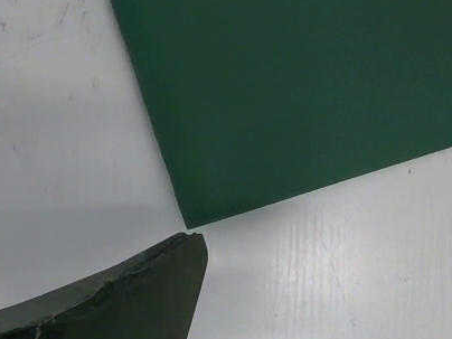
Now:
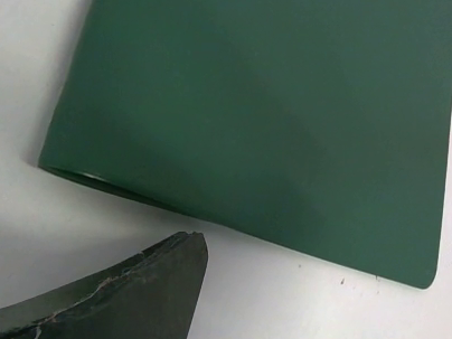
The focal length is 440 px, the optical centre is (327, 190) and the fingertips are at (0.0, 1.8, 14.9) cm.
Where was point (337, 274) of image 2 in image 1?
[402, 169]
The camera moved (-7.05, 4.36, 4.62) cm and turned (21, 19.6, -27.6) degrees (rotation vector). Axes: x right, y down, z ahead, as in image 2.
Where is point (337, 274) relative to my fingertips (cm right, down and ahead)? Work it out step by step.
Match in image 1: (402, 169)
Lens distortion: small
Without the rotation = (402, 169) rotated by (-21, -19.6, 27.6) degrees = (215, 333)
Shift in x = 215 − 337 = -122 px
Pixels from centre = 215 − 327 = -112 px
Depth = (focal length × move right − pixels from centre × move ahead) / shift = (440 × (-7.05) − (-112) × 4.62) / (-122) = (-3102 − (-517.44)) / (-122) = -2584.56 / (-122) = 21.2 cm
Right of the camera = (x − centre x) × depth / focal length = (337 − 327) × 21.2 / 440 = 0.5 cm
Down from the camera = (y − centre y) × depth / focal length = (274 − 190) × 21.2 / 440 = 4.0 cm
From the fingertips = (right, down, depth) − fingertips = (0.5, 4.0, 21.2) − (0.0, 1.8, 14.9) = (0.5, 2.2, 6.3) cm
Between the fingers? no
